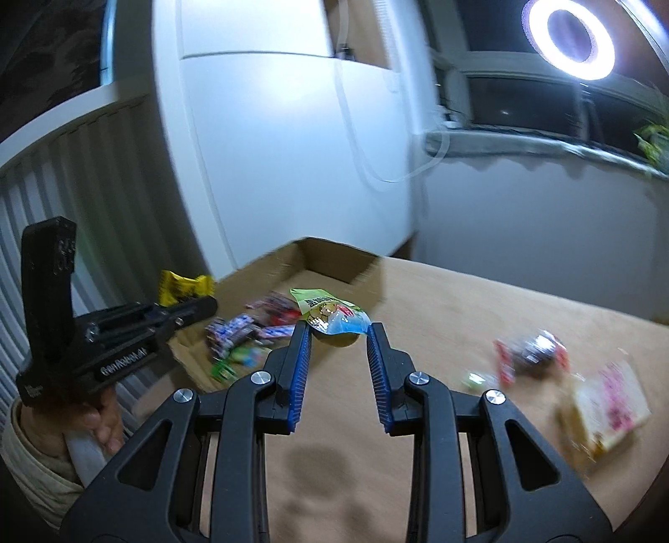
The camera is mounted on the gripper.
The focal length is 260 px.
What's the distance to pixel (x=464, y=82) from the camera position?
100.7 centimeters
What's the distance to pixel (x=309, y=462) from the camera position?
16.6 centimeters
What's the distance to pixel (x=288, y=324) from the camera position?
30.2 centimeters
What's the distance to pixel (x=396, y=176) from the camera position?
66.8 centimeters
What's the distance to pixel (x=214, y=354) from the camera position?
27.4 centimeters
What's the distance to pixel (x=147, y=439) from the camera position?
4.2 centimeters
